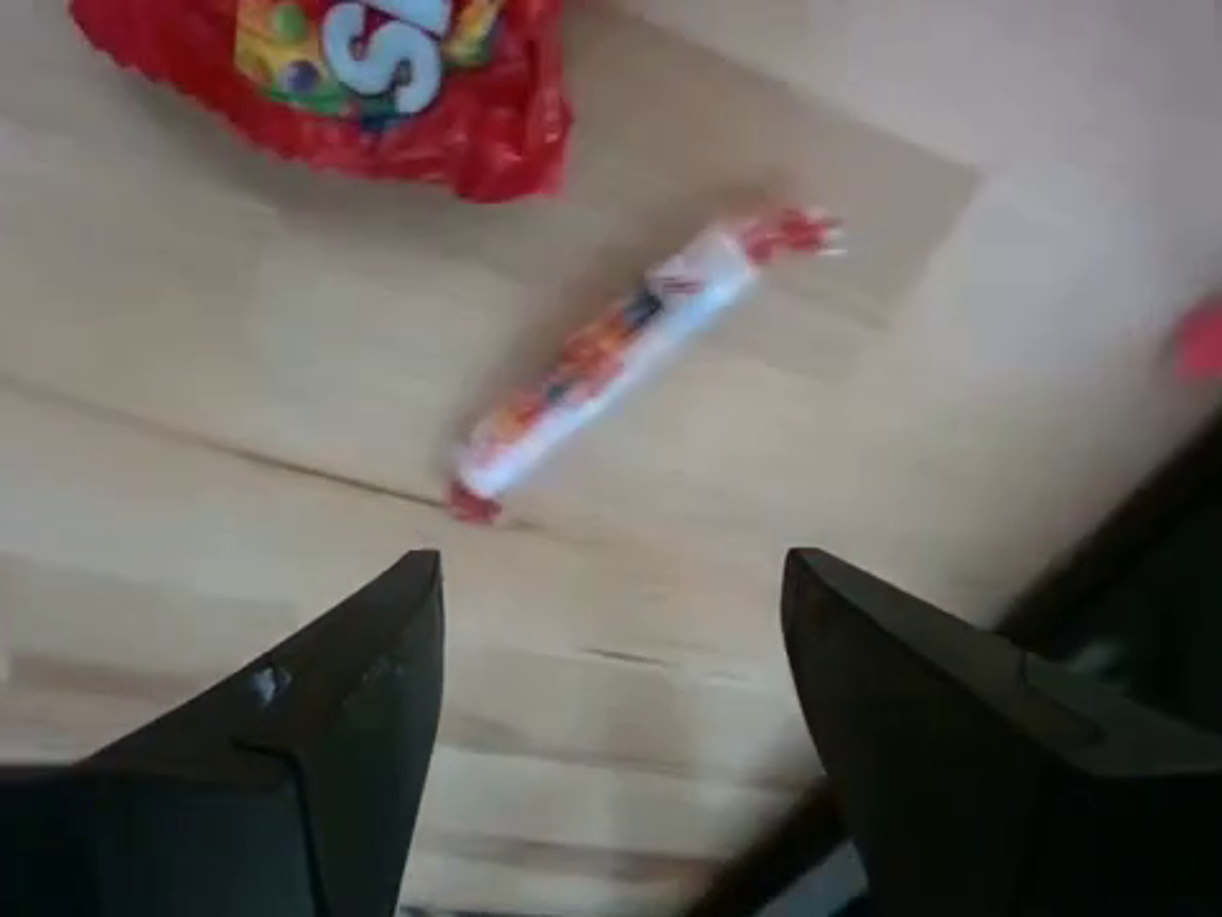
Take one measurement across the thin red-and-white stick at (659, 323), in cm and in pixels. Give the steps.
True span ≈ 8.7 cm
Edge pixels: (448, 492), (807, 207)
Span in pixels = √((807 − 448)² + (492 − 207)²) = 458 px
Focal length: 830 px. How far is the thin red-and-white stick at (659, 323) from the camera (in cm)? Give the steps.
Depth = focal length × true span / span in pixels = 830 × 8.7 / 458 = 15.8 cm
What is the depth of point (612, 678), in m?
0.22
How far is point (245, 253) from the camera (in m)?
0.14
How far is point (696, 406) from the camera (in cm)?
16.1
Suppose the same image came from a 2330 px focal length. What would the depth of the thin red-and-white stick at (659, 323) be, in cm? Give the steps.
Depth = focal length × true span / span in pixels = 2330 × 8.7 / 458 = 44.3 cm
